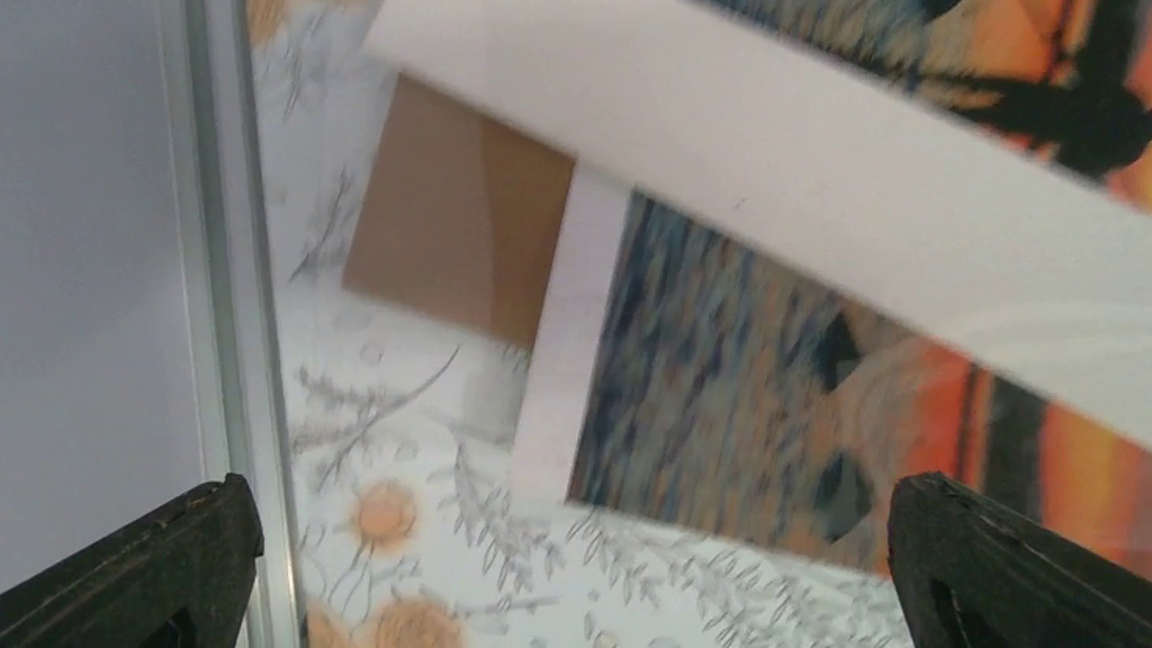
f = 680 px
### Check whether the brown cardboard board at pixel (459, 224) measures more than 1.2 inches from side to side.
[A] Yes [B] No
A

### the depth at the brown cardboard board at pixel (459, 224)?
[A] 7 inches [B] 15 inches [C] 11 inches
A

